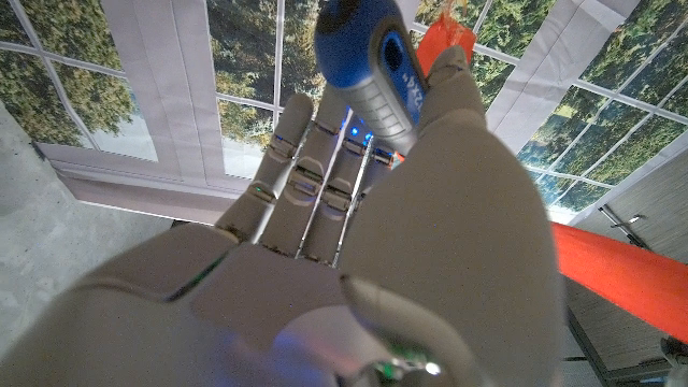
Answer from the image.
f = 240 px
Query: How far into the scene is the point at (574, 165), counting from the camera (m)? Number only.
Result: 0.659
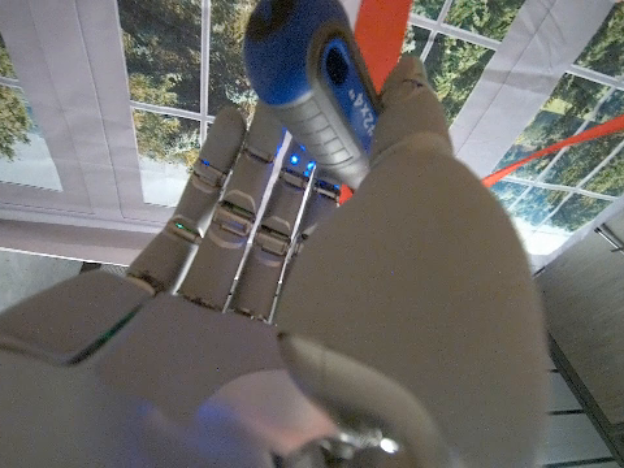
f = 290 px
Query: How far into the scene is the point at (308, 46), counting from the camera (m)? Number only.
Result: 0.078
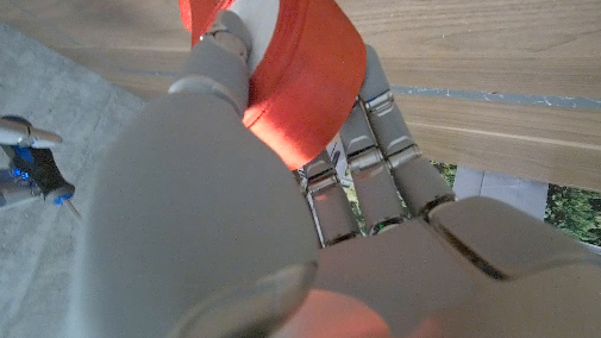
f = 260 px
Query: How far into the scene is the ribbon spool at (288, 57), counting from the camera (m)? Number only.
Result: 0.098
